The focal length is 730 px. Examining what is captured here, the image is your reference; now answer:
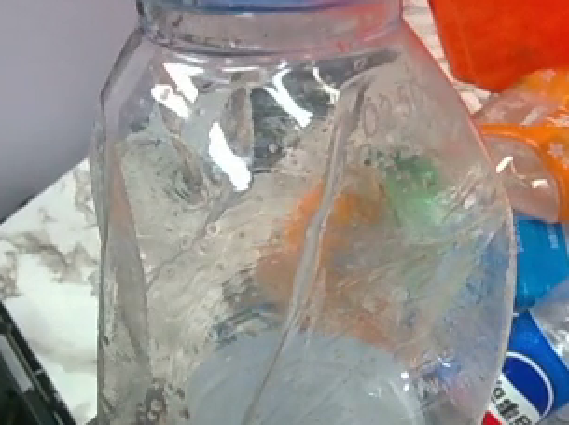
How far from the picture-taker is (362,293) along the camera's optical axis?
78 millimetres

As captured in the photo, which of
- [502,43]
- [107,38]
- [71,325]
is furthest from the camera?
[107,38]

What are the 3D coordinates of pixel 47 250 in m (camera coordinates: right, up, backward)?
(-0.230, -0.039, -0.724)

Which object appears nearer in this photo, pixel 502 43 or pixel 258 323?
pixel 258 323

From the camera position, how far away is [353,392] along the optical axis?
0.078 metres

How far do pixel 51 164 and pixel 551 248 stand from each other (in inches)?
22.95

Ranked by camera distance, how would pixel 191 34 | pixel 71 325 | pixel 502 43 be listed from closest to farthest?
pixel 191 34
pixel 502 43
pixel 71 325

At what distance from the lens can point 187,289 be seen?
77 mm

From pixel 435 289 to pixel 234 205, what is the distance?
0.083 feet

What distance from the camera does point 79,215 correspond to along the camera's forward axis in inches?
29.20

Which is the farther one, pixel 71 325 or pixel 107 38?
pixel 107 38

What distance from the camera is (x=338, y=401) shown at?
7.8 cm

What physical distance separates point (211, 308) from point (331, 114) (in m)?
0.023

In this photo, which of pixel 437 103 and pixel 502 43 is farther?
pixel 502 43

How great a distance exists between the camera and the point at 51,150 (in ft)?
2.727

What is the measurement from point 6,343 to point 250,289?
629 millimetres

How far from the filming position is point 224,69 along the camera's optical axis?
0.075 meters

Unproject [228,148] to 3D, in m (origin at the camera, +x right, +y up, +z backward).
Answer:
(-0.006, 0.006, -0.075)

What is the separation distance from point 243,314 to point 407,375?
2.1 centimetres

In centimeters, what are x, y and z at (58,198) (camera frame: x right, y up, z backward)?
(-23.2, 1.3, -77.4)

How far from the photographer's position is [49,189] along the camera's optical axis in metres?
0.790

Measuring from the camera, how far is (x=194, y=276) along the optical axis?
7.7cm

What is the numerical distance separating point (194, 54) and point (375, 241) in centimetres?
2.6
